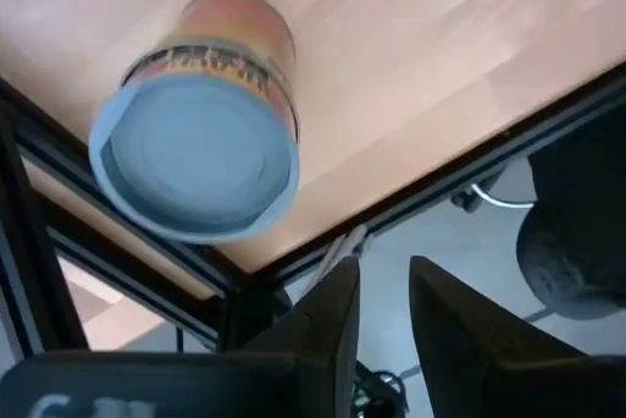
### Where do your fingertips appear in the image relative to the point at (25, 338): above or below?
In the image, the fingertips are above the point at (25, 338).

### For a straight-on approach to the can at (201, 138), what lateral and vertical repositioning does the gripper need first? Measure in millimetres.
I'd say 58 millimeters to the left and 30 millimeters up.

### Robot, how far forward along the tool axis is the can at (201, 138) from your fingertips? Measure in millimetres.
Roughly 33 millimeters.

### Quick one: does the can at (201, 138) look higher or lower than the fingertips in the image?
In the image, the can at (201, 138) appears higher than the fingertips.

